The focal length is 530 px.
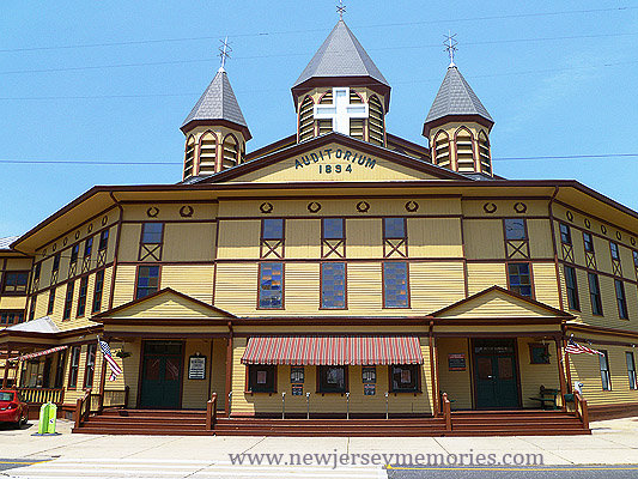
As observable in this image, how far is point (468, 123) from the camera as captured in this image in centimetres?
3028

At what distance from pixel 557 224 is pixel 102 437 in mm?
19991

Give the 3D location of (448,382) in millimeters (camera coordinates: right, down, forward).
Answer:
(5183, 5730, 21280)

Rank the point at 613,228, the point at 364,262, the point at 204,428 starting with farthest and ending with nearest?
the point at 613,228 > the point at 364,262 > the point at 204,428

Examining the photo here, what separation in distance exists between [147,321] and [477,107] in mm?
21770

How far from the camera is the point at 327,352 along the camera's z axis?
19.9 m

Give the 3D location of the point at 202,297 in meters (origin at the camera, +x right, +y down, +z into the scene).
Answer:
(-4.95, 2.48, 22.87)

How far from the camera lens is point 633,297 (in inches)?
1065

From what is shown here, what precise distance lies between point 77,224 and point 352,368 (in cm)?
1654

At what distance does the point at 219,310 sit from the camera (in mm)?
20420

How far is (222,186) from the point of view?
73.7 ft

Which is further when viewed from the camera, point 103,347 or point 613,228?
point 613,228

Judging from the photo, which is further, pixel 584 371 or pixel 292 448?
pixel 584 371

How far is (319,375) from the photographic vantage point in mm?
20723

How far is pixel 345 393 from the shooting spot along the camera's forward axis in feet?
66.9

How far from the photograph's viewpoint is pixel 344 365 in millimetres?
20532

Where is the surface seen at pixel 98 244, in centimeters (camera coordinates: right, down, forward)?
(-1040, 25, 2541)

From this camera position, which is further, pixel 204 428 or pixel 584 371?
pixel 584 371

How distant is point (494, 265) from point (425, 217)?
143 inches

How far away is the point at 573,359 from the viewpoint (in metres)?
22.0

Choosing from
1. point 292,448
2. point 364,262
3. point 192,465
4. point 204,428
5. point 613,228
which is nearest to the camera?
point 192,465

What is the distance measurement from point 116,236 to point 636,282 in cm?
2590

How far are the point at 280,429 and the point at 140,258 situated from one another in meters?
10.2
